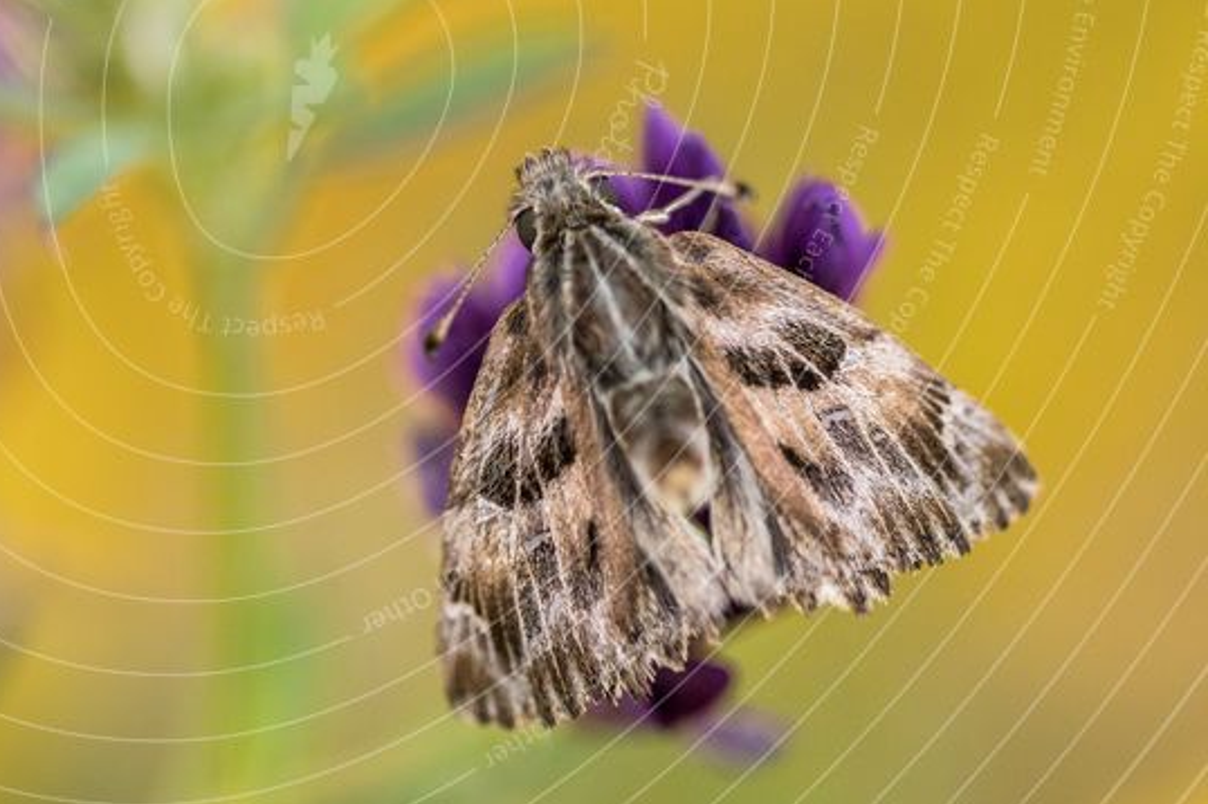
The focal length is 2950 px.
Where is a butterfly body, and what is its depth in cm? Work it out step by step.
Location: (683, 459)
Opposite edges: (445, 526), (975, 400)
Size in the image = √((975 − 445)² + (526 − 400)²) = 545 px
Real size ≈ 2.0 cm
Distance from the camera = focal length × real size ÷ size in the image = 2950 × 2.0 ÷ 545 = 10.8 cm
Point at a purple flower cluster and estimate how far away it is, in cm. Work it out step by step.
Location: (454, 369)
Opposite edges: (593, 715), (683, 126)
Size in the image = √((683 − 593)² + (715 − 126)²) = 596 px
Real size ≈ 2.2 cm
Distance from the camera = focal length × real size ÷ size in the image = 2950 × 2.2 ÷ 596 = 10.9 cm
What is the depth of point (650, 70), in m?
0.132
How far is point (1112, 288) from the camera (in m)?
0.136
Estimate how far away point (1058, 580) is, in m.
0.135
